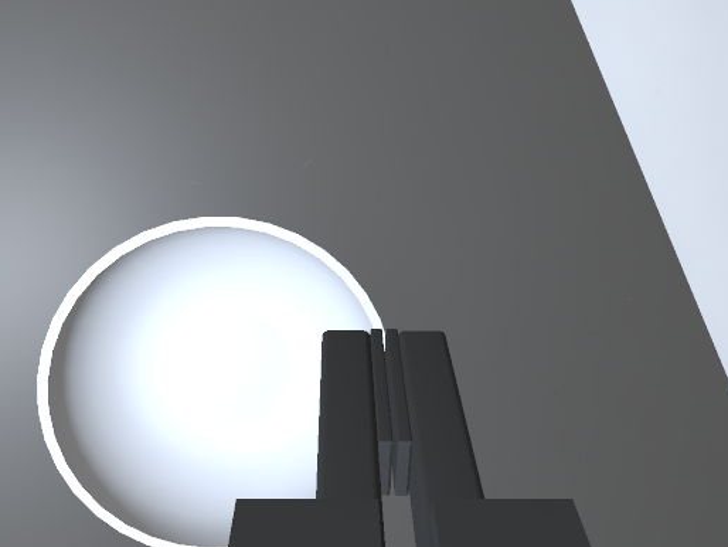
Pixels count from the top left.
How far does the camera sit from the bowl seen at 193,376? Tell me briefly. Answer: 9.4 in or so.
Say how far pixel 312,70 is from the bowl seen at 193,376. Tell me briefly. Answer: Approximately 4.4 in.
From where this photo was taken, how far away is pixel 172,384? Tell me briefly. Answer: 9.4 in or so.
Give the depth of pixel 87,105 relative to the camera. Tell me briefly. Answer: 8.9 in or so.
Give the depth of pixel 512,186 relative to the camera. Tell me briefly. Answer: Looks like 10.0 in.
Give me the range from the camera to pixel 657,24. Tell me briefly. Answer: 10.1 in from the camera.
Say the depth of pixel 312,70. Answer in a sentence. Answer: It's about 9.3 in away.
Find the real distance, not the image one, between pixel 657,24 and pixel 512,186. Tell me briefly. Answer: ~3.2 in
